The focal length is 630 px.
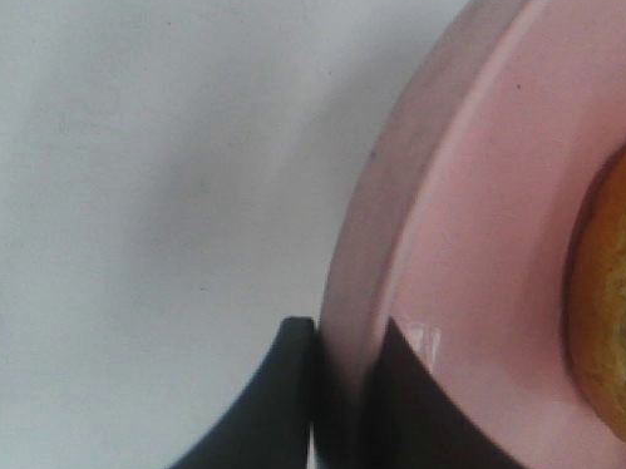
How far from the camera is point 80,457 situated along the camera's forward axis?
0.21m

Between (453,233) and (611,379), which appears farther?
(611,379)

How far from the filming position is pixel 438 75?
10.4 centimetres

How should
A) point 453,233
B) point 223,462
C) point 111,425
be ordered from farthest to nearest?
point 111,425 > point 453,233 > point 223,462

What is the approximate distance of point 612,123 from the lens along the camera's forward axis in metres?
0.16

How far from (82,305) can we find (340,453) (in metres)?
0.13

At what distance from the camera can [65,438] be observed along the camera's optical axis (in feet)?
0.68

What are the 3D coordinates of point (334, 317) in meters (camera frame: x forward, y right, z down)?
(0.107, 0.004, 0.014)

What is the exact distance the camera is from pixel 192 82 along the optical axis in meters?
0.21

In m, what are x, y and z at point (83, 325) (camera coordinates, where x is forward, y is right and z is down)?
(0.205, -0.073, 0.029)

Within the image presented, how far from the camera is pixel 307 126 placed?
236 millimetres

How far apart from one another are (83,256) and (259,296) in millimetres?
63

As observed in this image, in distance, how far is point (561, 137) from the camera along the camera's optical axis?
15.2cm

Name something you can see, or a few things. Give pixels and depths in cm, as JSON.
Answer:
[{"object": "pink plate", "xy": [482, 211], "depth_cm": 14.4}]

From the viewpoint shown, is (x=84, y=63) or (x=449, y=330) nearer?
(x=449, y=330)

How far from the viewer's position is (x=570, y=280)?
0.555ft

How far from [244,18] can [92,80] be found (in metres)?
0.06

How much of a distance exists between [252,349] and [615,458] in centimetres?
12.2
